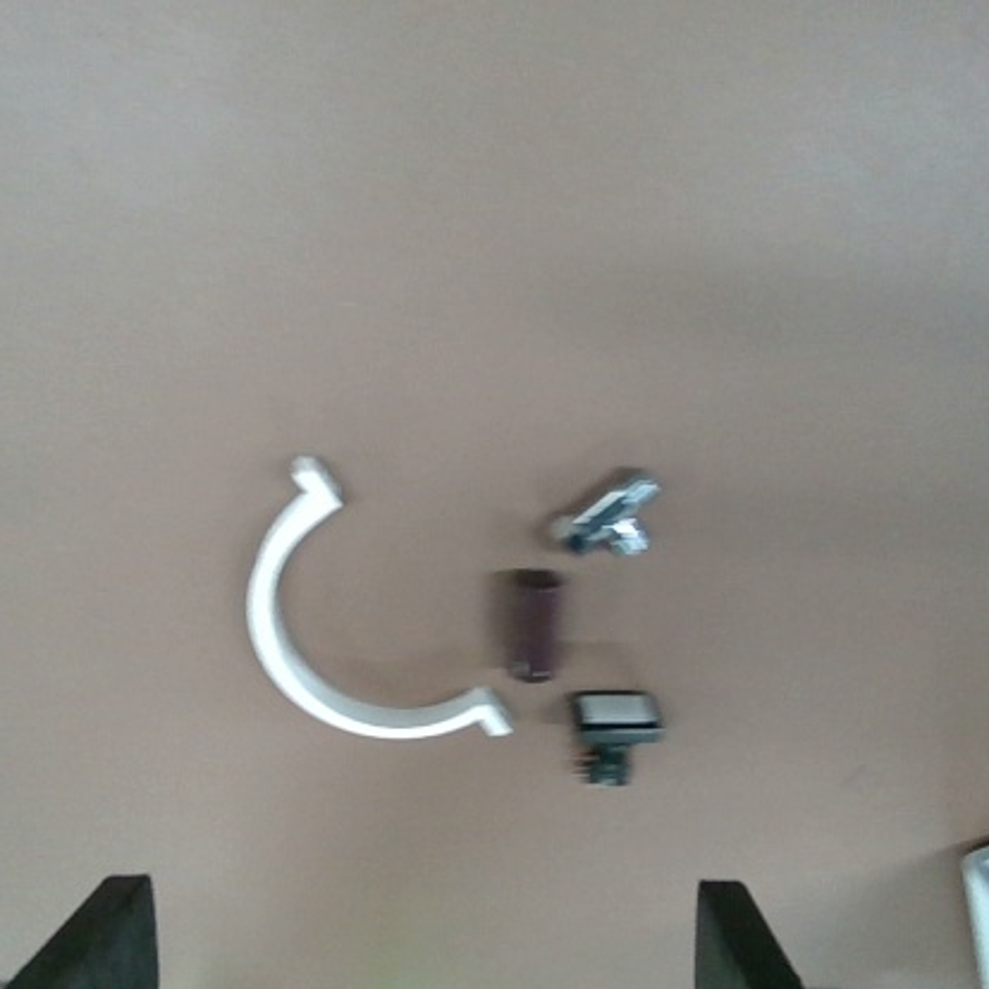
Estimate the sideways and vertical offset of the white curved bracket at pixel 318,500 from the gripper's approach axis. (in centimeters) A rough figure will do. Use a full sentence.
The sideways and vertical offset from the gripper's axis to the white curved bracket at pixel 318,500 is 8 centimeters left and 8 centimeters up.
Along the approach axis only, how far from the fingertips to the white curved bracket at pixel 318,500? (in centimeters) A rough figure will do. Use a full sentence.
For the fingertips to be even with the white curved bracket at pixel 318,500, the arm must advance 34 centimeters.
